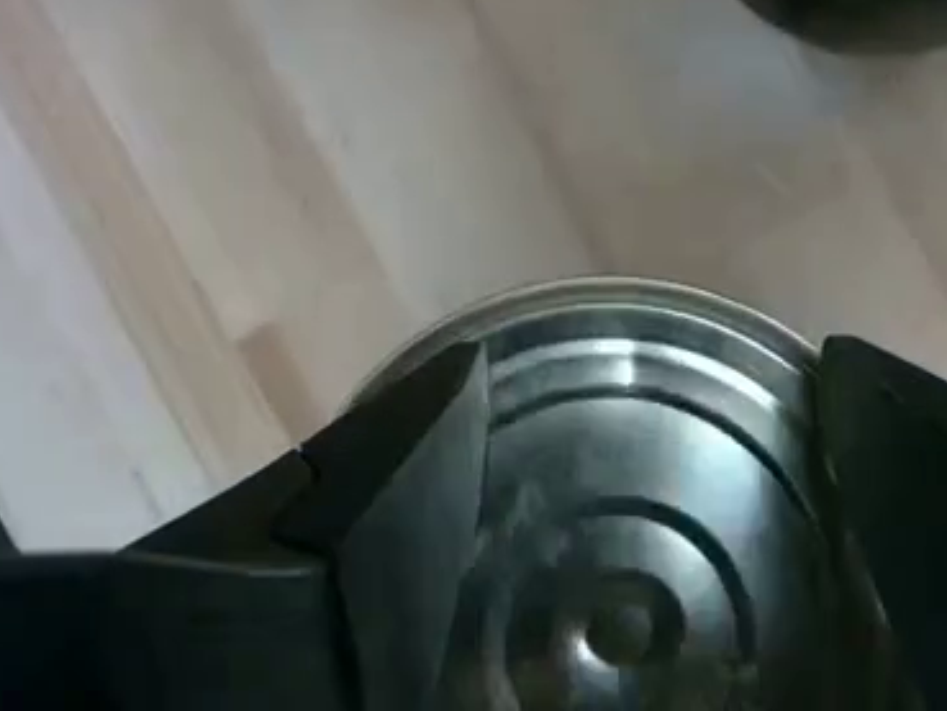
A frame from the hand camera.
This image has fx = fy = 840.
Query: In which direction and by how much should the end effector translate sideways to align with the silver tin can near (612, 481)? [cm] Format: JSON Positive means right.
Result: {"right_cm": -0.8}
